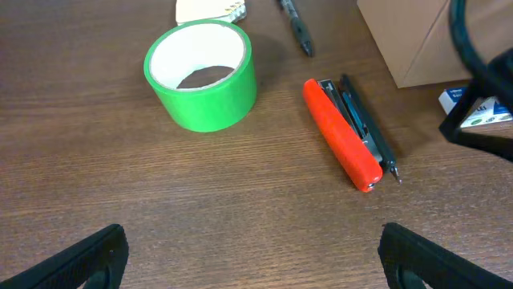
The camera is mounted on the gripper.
- the black pen at pixel <301, 34> sideways distance from gripper: 4.7 cm right
- Cam-frame fingertip up/down to face the black pen at pixel <301, 34>: up
- EE-frame vertical error the green tape roll at pixel <205, 43>: 5.0 cm up
- forward reach from the jaw tips to the green tape roll at pixel <205, 43>: 19.3 cm
